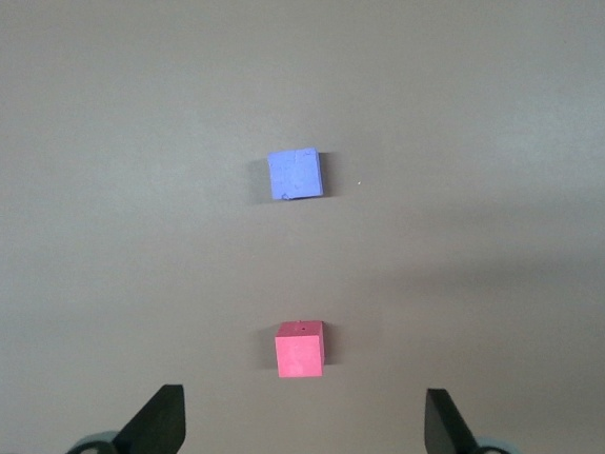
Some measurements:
Query: Grasp planning: width of the pinkish-red cube at (299, 351)?
Result: 67 mm.
Query: The purple cube at (295, 174) is how far from the camera?
Result: 513 mm.
